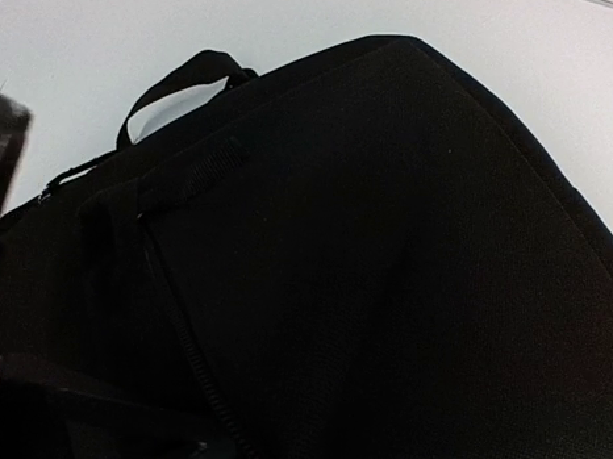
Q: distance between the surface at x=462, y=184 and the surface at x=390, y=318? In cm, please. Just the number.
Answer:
5.8
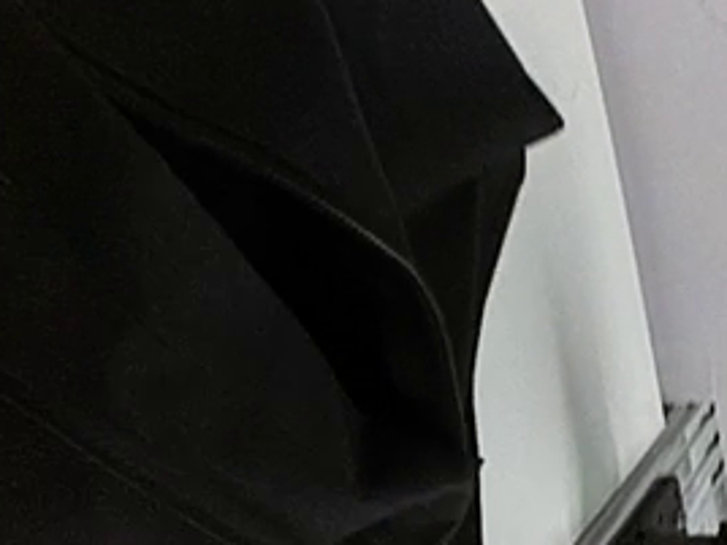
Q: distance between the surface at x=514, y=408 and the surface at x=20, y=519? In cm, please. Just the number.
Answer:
39.5
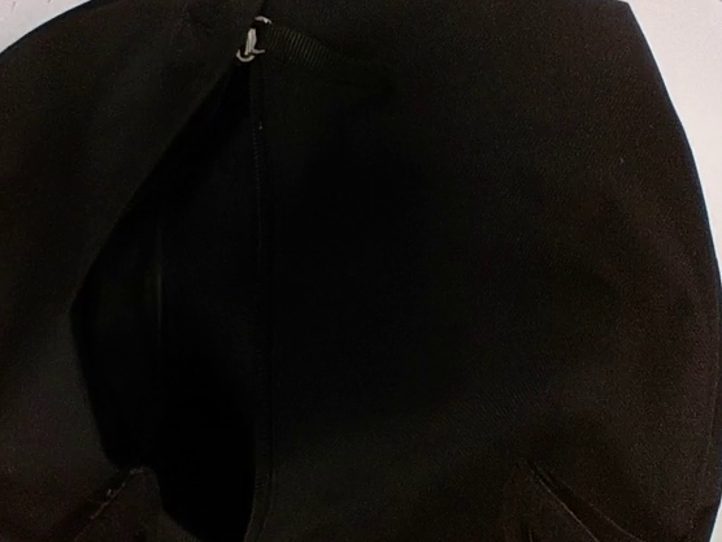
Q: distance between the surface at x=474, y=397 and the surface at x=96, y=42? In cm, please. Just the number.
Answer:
20.9
